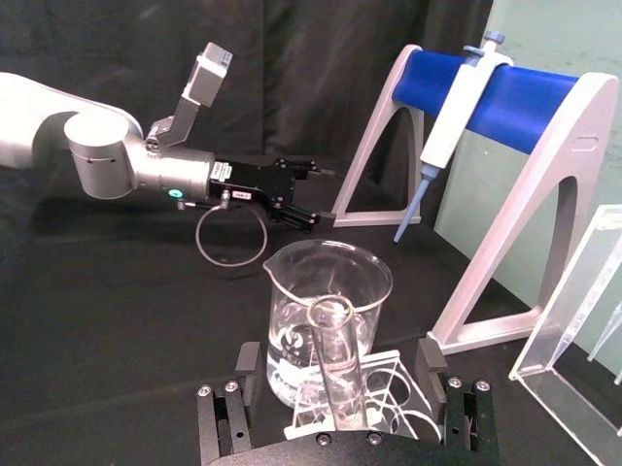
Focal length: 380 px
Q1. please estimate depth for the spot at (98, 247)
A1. approximately 49.0 centimeters

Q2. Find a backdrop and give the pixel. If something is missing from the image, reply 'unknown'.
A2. (147, 40)

